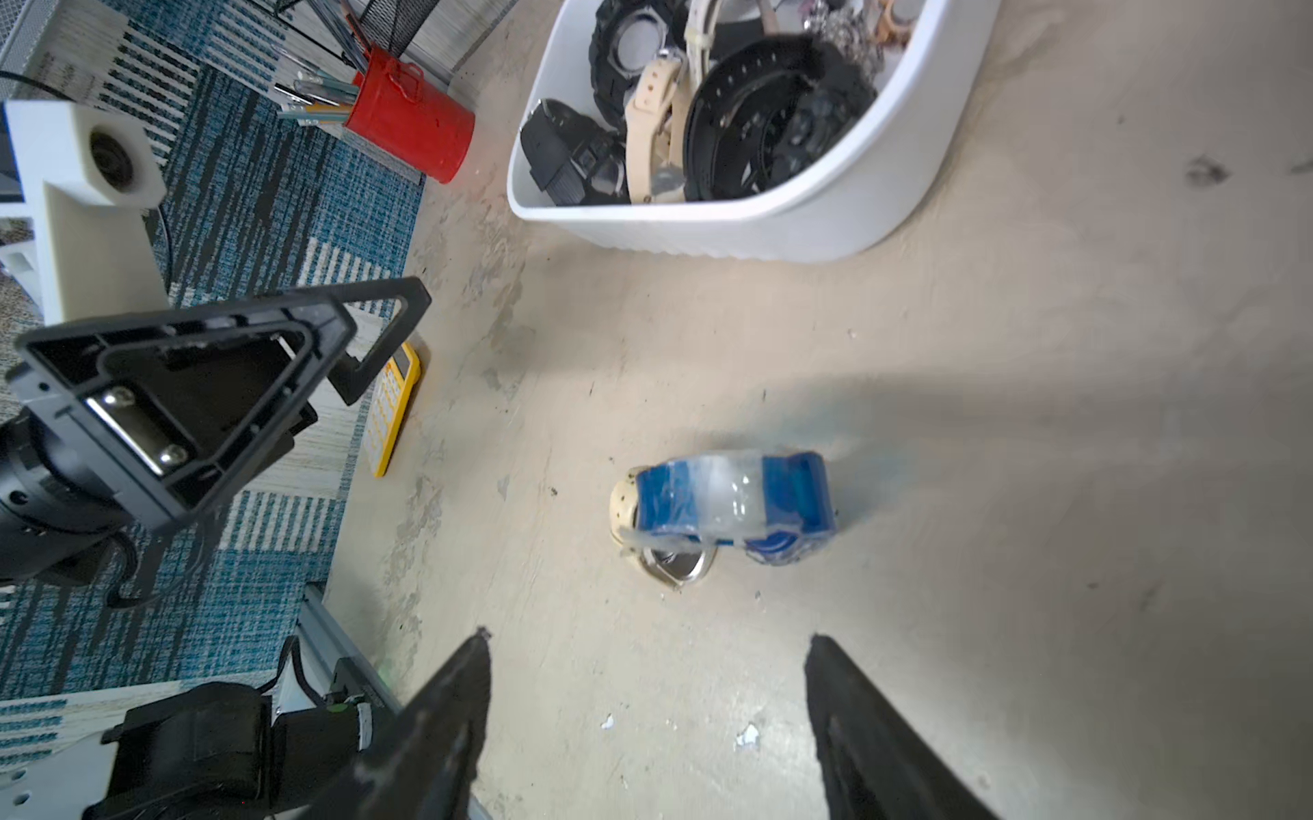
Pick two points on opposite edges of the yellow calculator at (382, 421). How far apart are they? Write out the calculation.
Actual size ≈ 14.2 cm
Opposite edges: (368, 462), (410, 345)
Size in pixels = √((410 − 368)² + (462 − 345)²) = 124 px
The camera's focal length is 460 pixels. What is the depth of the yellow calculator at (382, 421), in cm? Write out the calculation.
Distance from the camera = focal length × actual size / size in pixels = 460 × 14.2 / 124 = 52.7 cm
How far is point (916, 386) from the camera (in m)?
0.168
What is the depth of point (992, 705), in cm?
13.6
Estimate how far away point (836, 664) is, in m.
0.084
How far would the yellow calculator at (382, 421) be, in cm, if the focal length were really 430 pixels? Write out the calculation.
Distance from the camera = focal length × actual size / size in pixels = 430 × 14.2 / 124 = 49.2 cm
